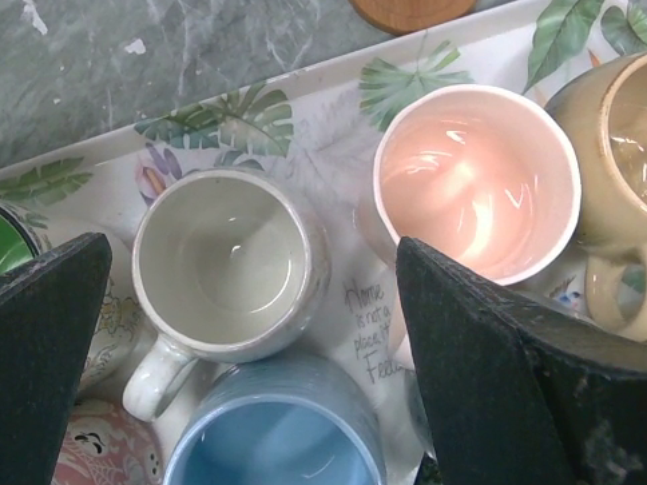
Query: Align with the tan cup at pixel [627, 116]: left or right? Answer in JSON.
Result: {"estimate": "right"}
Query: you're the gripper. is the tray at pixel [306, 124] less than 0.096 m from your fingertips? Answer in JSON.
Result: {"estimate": false}
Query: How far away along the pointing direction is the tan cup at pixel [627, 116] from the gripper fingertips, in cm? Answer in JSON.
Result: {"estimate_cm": 13.4}
